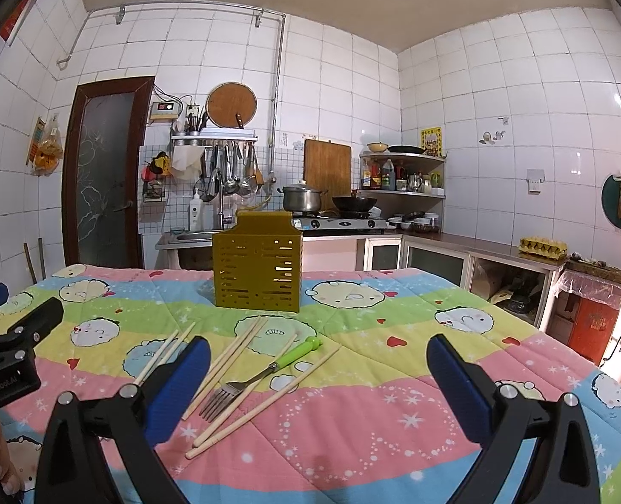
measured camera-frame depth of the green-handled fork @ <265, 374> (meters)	0.26
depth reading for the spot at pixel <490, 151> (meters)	1.55
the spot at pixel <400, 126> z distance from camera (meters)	2.35
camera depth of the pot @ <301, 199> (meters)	1.57
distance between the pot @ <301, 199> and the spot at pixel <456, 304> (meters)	1.27
